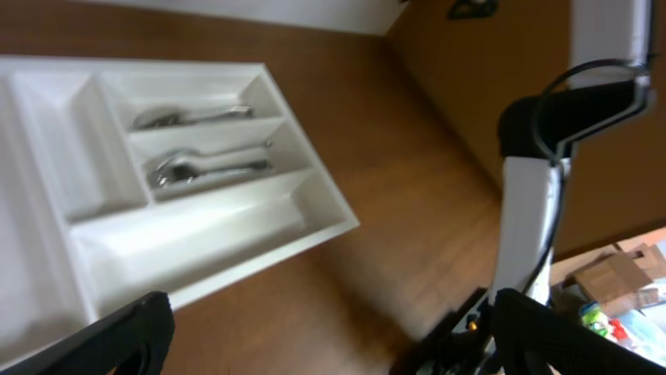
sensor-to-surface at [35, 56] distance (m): 0.437
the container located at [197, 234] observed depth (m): 0.422
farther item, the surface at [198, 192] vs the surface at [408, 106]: surface at [408, 106]
